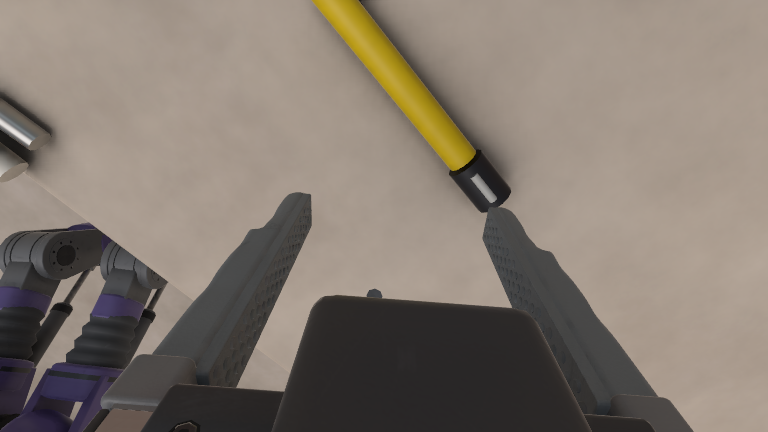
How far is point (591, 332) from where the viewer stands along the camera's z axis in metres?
0.093

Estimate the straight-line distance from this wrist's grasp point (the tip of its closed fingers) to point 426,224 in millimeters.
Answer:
107

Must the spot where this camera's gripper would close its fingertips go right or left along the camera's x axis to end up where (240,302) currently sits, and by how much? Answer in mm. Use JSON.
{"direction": "left", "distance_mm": 45}

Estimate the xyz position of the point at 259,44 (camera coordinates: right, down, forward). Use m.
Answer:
(-0.077, -0.106, 0.222)

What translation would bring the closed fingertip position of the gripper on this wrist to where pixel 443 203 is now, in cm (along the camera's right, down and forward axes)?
(3.7, -0.9, 9.6)

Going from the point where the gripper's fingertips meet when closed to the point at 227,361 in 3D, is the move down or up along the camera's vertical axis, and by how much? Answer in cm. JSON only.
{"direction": "down", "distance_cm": 3.3}

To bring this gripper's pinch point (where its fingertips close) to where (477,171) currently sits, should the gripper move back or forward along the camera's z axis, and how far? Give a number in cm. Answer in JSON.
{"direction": "forward", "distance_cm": 5.8}

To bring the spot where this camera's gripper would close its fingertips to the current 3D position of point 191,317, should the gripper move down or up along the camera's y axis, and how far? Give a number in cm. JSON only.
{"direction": "down", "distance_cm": 2.5}

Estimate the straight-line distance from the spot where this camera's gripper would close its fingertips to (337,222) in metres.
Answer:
0.114

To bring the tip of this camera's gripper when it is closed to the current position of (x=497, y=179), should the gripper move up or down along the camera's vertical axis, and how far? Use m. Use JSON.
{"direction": "up", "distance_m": 0.024}

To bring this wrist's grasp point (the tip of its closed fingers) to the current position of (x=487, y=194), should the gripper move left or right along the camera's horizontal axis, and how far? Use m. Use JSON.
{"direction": "right", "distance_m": 0.059}

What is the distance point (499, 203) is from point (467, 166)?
33 mm

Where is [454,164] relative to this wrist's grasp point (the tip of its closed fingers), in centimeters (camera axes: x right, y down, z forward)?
(3.8, -3.3, 6.1)

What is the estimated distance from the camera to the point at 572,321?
0.315 feet

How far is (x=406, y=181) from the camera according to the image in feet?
0.847

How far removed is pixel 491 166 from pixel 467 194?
0.024 m

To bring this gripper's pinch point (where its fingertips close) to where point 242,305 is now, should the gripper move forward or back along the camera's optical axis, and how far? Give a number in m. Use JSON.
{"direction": "back", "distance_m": 0.074}

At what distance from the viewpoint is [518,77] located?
8.89 inches

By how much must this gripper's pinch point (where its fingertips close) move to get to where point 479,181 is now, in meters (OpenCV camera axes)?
(0.053, -0.022, 0.058)

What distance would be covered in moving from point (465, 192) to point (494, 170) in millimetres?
23
